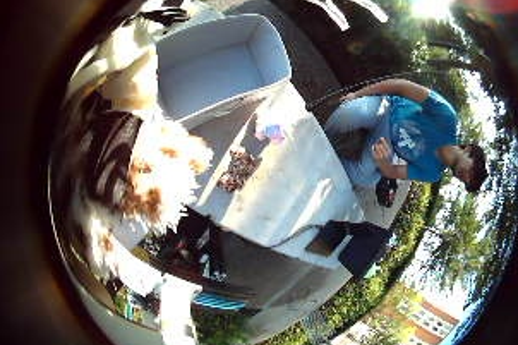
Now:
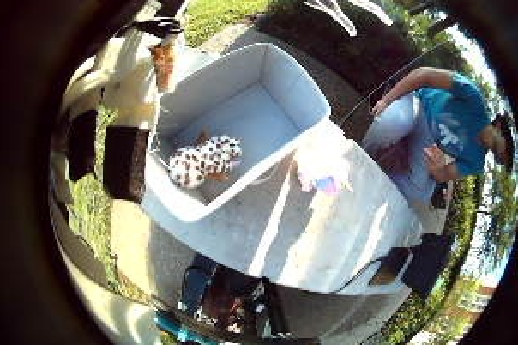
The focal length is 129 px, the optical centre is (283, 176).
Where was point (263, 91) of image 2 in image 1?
[246, 51]
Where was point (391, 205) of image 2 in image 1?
[335, 180]
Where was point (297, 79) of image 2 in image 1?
[275, 46]
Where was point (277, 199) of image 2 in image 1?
[233, 140]
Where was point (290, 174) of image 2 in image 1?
[249, 122]
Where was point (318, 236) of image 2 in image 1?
[262, 184]
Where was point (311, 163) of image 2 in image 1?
[269, 118]
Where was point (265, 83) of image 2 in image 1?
[250, 44]
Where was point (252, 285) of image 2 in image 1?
[200, 230]
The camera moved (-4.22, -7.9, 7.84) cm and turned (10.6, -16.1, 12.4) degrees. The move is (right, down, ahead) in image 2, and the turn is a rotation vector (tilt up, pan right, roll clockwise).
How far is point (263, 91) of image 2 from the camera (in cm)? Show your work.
Same point in image 1: (246, 51)
Lens distortion: too large to triangulate
Estimated depth ≈ 34.7 cm
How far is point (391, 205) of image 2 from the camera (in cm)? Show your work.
Same point in image 1: (335, 180)
Lens distortion: too large to triangulate
Estimated depth ≈ 49.6 cm
